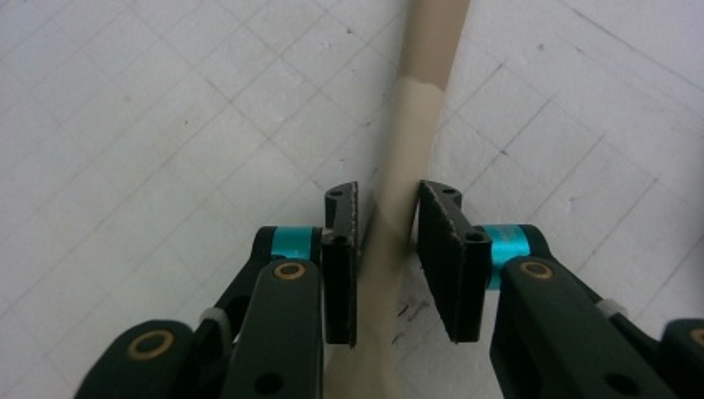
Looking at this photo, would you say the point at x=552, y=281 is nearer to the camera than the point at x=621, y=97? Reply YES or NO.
YES
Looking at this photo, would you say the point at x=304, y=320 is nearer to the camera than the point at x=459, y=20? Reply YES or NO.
YES
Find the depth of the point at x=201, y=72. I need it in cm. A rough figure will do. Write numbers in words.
Thirteen centimetres
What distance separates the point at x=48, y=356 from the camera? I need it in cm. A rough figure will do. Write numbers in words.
Eleven centimetres
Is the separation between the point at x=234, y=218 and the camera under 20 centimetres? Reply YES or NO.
YES
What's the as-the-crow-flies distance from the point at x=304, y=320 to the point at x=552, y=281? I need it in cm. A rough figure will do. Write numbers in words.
Four centimetres
